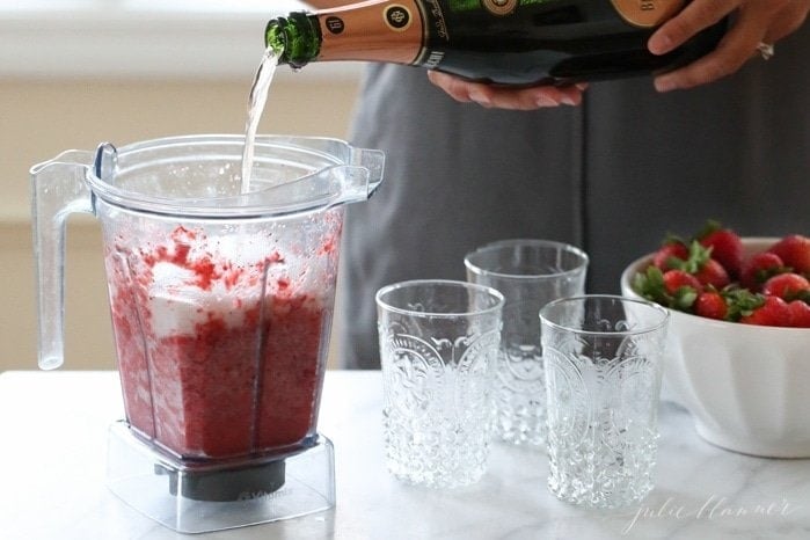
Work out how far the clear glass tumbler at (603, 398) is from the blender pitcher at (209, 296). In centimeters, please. 23.3 centimeters
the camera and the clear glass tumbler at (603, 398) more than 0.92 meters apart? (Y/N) Y
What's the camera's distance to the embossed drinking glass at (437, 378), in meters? 1.211 meters
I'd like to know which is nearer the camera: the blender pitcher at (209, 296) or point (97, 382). the blender pitcher at (209, 296)
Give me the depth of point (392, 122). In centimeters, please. 158.8 centimeters
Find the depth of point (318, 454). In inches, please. 47.0 inches
